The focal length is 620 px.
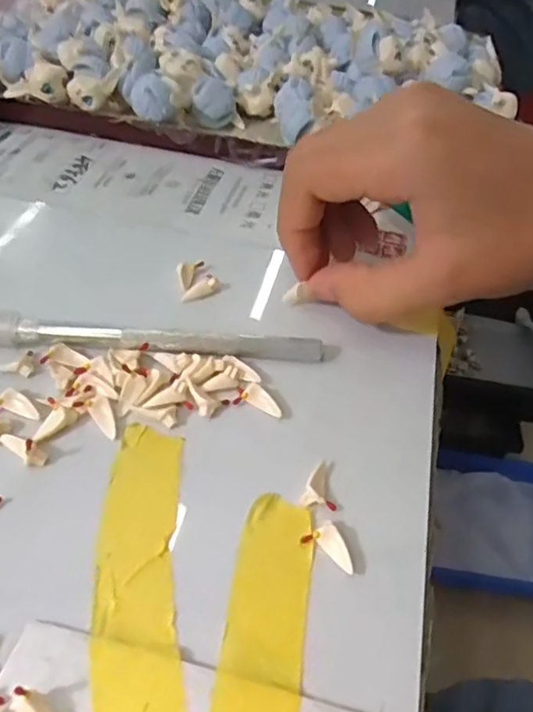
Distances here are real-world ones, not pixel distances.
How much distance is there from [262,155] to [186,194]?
0.05 m

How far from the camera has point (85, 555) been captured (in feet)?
0.55

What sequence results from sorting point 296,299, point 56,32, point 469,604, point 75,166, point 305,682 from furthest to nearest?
point 469,604, point 56,32, point 75,166, point 296,299, point 305,682

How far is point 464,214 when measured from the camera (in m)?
0.19

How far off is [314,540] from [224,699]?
0.05 m

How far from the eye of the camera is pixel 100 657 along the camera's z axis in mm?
148

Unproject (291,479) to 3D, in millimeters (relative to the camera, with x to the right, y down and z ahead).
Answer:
(8, 38, 189)

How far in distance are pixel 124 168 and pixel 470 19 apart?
108.0cm

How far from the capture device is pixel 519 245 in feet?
0.65

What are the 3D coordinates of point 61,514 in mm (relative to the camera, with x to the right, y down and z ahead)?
(-56, 44, 176)

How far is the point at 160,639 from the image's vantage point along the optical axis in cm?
15.2

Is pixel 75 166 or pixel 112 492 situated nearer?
pixel 112 492

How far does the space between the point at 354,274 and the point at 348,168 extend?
1.51 inches

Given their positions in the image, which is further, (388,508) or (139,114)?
(139,114)

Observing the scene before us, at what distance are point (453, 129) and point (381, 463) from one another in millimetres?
105

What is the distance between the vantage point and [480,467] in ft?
3.55

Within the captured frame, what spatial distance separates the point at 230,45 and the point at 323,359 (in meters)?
0.23

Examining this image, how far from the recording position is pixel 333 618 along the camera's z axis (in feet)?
0.53

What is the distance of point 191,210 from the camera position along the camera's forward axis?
290 millimetres

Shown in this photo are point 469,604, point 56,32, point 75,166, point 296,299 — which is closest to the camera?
point 296,299

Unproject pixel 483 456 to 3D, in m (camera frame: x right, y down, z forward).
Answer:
(0.385, 0.178, 1.080)

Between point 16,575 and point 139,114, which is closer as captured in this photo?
point 16,575

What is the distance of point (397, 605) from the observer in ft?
0.54
